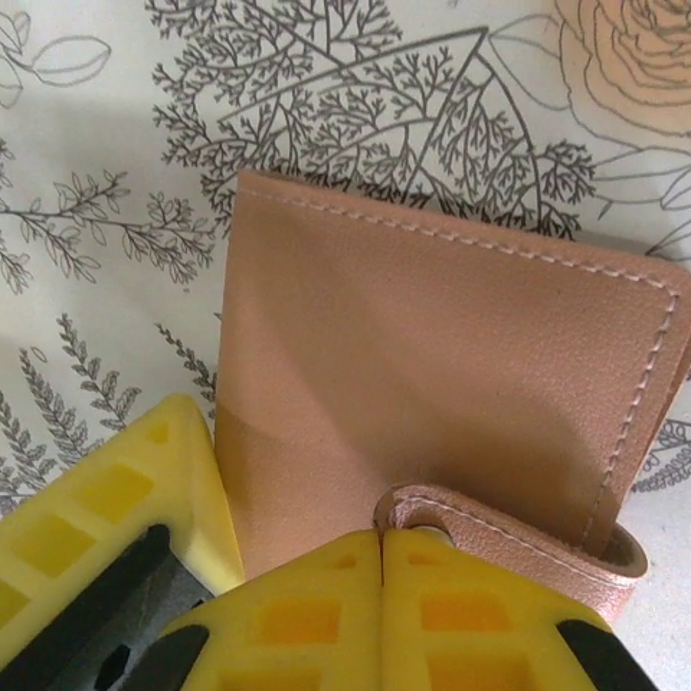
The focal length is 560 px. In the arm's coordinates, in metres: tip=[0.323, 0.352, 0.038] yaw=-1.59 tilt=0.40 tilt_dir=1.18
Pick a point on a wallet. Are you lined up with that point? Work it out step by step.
Wallet: pixel (471, 380)
Going straight down, the gripper lands at: (422, 487)
Error right in the picture ≈ 0.011 m
Error up in the picture ≈ 0.029 m
Picture right, in the arm's axes = (cos(yaw), sin(yaw)) = (cos(-1.59), sin(-1.59)) = (-0.019, -1.000)
Picture up, in the arm's axes = (-sin(yaw), cos(yaw)) = (1.000, -0.019)
Move = error right × picture right + error up × picture up = 0.011 × (-0.019, -1.000) + 0.029 × (1.000, -0.019) = (0.029, -0.012) m
Target = tip + move = (0.323, 0.352) + (0.029, -0.012) = (0.352, 0.340) m
Length of the move = √(0.029² + (-0.012)²) = 0.031 m
Lined up (within 0.02 m)? 0.031 ≥ 0.02, so no
